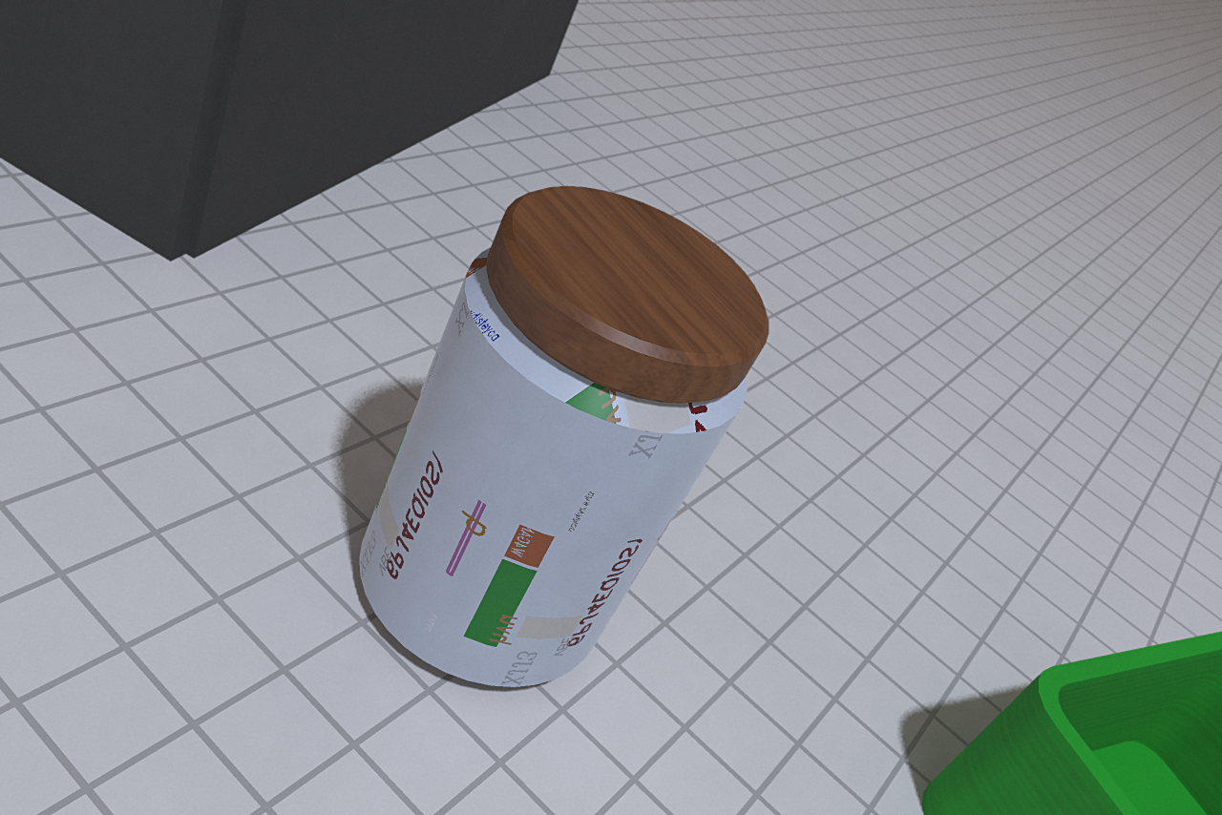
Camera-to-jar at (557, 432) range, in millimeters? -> 252
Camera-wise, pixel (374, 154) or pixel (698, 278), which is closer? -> pixel (698, 278)
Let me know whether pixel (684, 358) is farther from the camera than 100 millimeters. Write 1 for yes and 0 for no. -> 1
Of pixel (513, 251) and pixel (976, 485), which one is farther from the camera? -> pixel (976, 485)
